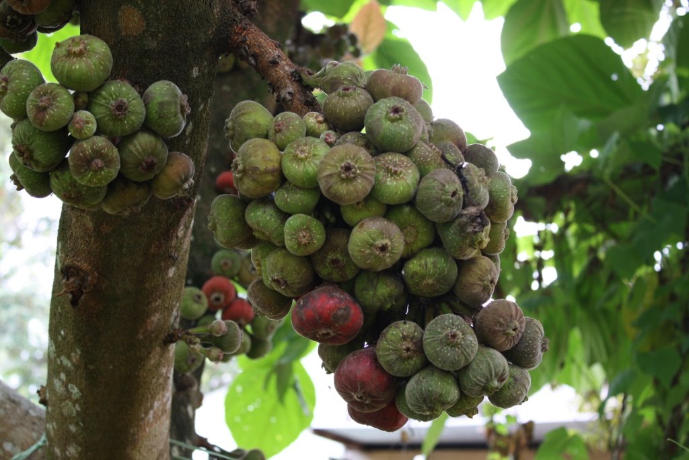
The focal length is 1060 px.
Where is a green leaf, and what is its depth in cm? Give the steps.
Location: (568, 82)
Endpoints: (500, 87), (632, 77)
Apparent size = √((632 - 500)² + (87 - 77)²) = 132 px
Physical size ≈ 15.4 cm
Distance = focal length · physical size / apparent size = 1060 · 15.4 / 132 = 123.7 cm
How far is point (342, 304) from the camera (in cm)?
52.8
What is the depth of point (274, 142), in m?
0.561
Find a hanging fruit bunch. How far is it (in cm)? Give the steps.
Location: (381, 247)
Endpoints: (302, 76), (478, 404)
Apparent size = √((478 - 302)² + (404 - 76)²) = 372 px
Physical size ≈ 19.1 cm
Distance = focal length · physical size / apparent size = 1060 · 19.1 / 372 = 54.4 cm
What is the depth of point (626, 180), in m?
1.218
